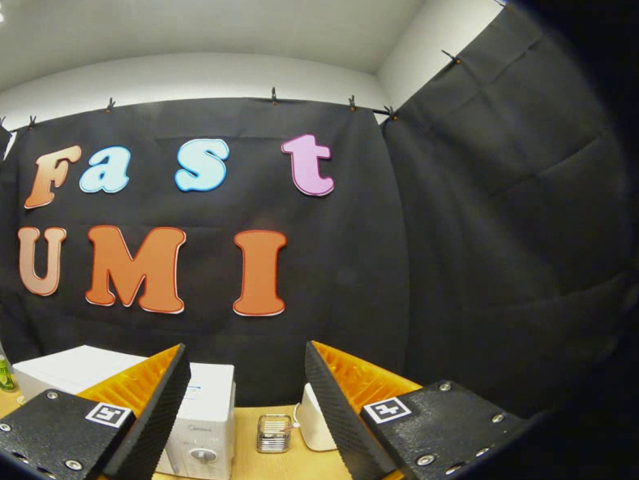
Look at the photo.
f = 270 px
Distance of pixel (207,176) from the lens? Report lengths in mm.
I'd estimate 742 millimeters.
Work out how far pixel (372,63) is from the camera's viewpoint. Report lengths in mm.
Its depth is about 1873 millimeters.
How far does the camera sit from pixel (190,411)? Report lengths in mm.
Looks like 266 millimeters.
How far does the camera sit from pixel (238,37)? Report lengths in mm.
Maybe 1421 millimeters.
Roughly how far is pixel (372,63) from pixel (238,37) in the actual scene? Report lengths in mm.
It's about 1229 millimeters.
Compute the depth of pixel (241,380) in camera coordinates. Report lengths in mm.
Its depth is about 656 millimeters.
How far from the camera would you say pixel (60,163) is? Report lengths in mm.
575 millimeters from the camera.
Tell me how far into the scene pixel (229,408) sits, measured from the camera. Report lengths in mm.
Depth: 311 millimeters.
